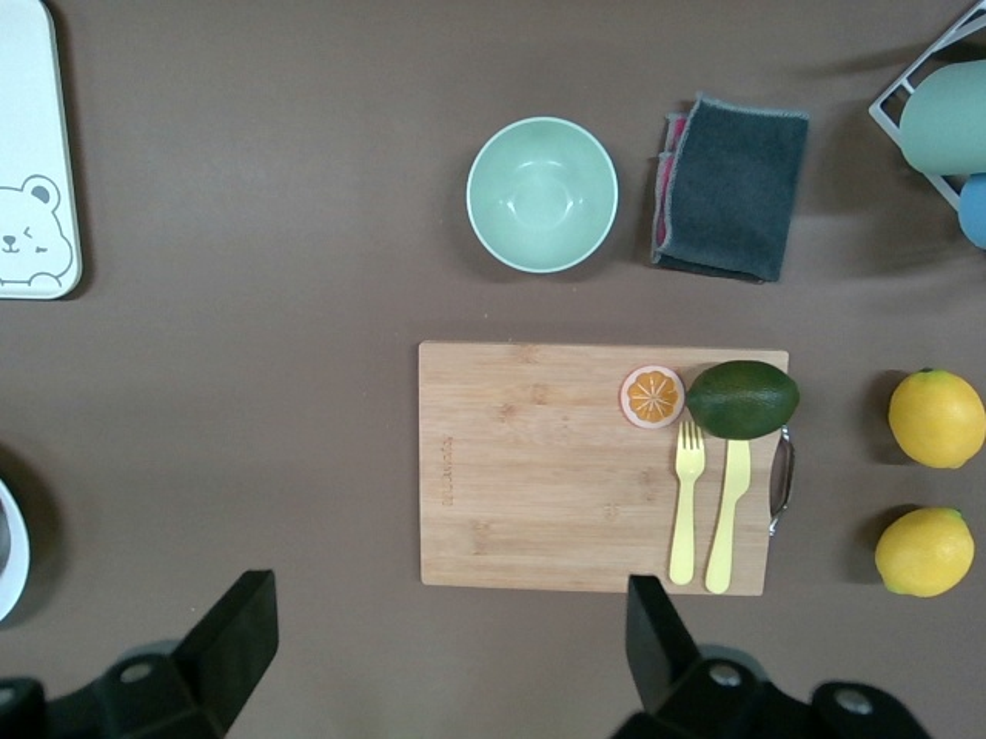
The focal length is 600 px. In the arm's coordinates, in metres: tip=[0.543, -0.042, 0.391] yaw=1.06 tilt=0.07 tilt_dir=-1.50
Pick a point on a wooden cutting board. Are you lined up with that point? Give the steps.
Wooden cutting board: pixel (549, 493)
Spot straight below the gripper: (505, 372)
Error right in the picture ≈ 0.041 m
Error up in the picture ≈ -0.116 m
Picture right, in the arm's axes = (cos(yaw), sin(yaw)) = (cos(1.06), sin(1.06)) = (0.489, 0.872)
Picture up, in the arm's axes = (-sin(yaw), cos(yaw)) = (-0.872, 0.489)
Move = error right × picture right + error up × picture up = 0.041 × (0.489, 0.872) + (-0.116) × (-0.872, 0.489) = (0.121, -0.021) m
Target = tip + move = (0.543, -0.042) + (0.121, -0.021) = (0.664, -0.063) m
Length of the move = √(0.121² + (-0.021)²) = 0.123 m
Lined up (within 0.02 m)? 0.123 ≥ 0.02, so no
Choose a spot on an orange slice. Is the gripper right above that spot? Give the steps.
Orange slice: pixel (652, 393)
Spot straight below the gripper: (505, 372)
Error right in the picture ≈ 0.133 m
Error up in the picture ≈ -0.018 m
Picture right, in the arm's axes = (cos(yaw), sin(yaw)) = (cos(1.06), sin(1.06)) = (0.489, 0.872)
Picture up, in the arm's axes = (-sin(yaw), cos(yaw)) = (-0.872, 0.489)
Move = error right × picture right + error up × picture up = 0.133 × (0.489, 0.872) + (-0.018) × (-0.872, 0.489) = (0.081, 0.107) m
Target = tip + move = (0.543, -0.042) + (0.081, 0.107) = (0.624, 0.065) m
Length of the move = √(0.081² + 0.107²) = 0.134 m
Lined up (within 0.02 m)? 0.134 ≥ 0.02, so no
